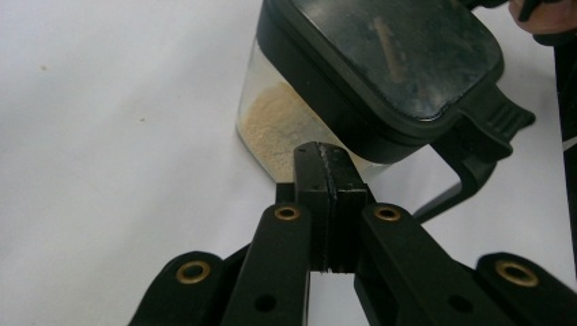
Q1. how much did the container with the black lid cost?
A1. can't tell from the photo

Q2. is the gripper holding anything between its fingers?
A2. no, its fingers look closed together with nothing between them.

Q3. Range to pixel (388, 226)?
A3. 6.8 cm.

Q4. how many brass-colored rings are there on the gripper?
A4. four

